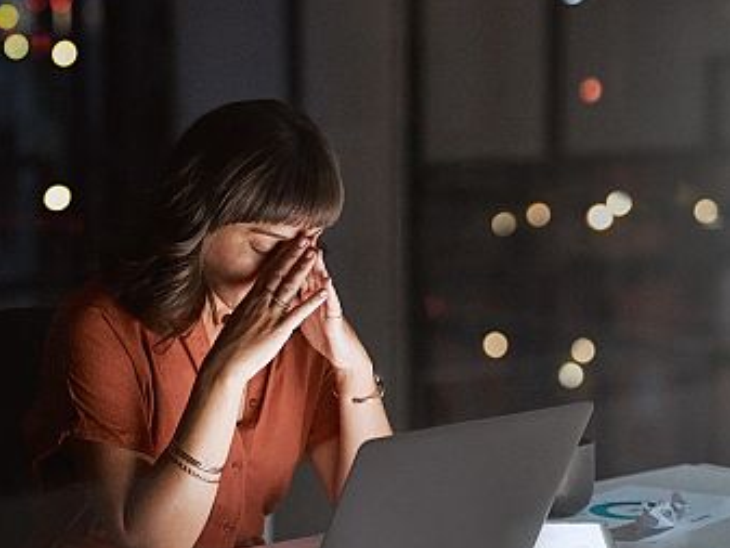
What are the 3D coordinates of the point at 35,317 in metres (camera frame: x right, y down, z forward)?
(-0.42, 0.05, 2.48)

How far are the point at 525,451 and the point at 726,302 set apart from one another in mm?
3274

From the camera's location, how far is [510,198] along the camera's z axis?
5184mm

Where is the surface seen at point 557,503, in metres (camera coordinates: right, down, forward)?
(0.22, 0.26, 2.24)

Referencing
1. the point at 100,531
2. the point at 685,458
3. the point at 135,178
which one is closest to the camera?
the point at 100,531

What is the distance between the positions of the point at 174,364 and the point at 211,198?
21 centimetres

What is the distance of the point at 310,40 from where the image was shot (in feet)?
15.8

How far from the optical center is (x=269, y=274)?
220cm

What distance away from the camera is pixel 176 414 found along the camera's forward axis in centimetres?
231

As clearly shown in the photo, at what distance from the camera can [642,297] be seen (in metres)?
5.19

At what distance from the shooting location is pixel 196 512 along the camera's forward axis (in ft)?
6.75

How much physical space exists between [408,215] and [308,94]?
458 millimetres

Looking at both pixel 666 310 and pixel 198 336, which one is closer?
pixel 198 336

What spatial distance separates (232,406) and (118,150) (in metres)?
2.38

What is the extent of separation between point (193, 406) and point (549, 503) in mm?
414

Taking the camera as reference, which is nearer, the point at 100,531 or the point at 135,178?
the point at 100,531

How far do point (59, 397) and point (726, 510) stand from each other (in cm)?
79

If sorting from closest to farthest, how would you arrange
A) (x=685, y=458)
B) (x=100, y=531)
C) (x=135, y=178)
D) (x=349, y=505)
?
(x=349, y=505), (x=100, y=531), (x=135, y=178), (x=685, y=458)

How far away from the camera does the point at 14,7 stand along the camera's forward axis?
168 inches

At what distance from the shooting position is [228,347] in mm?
2154

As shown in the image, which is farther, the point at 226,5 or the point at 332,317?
the point at 226,5

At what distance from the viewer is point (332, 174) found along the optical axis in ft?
7.56

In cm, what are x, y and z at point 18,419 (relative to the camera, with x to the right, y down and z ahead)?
(-43, 18, 243)
